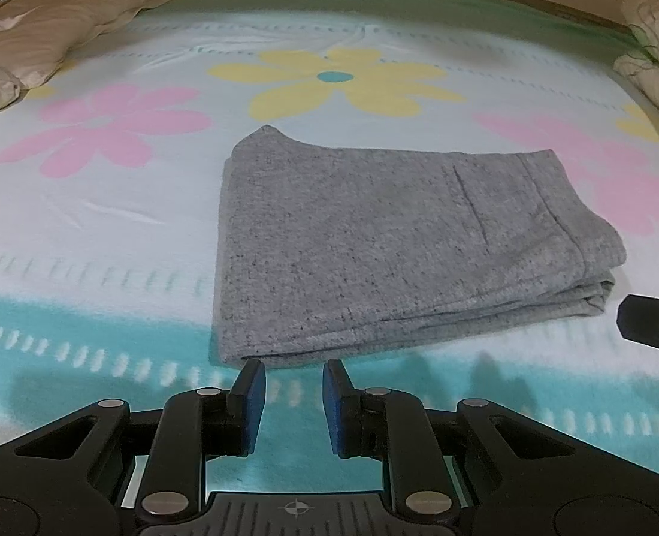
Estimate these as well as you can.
What's the camera-distance offset of pixel column 444, row 216 beyond pixel column 321, row 322? In cm, please. -> 6.3 cm.
How far does the camera sit from pixel column 76, row 41? In cm, please. -> 70.4 cm.
Report the depth value at pixel column 555, row 75. In cm, please. -> 66.1 cm.
How far are pixel column 321, row 322 and pixel column 444, row 216 from each other? In cm, please. -> 14.0 cm.
How far away does pixel column 36, row 366 sit from the point where this was shot? In cm, please. -> 26.8 cm.
I need to know: is pixel column 437, row 48 over 37 cm from the camera? True or false? -> True.
What is the depth value of pixel column 197, row 334? In cm, please. -> 29.9 cm.
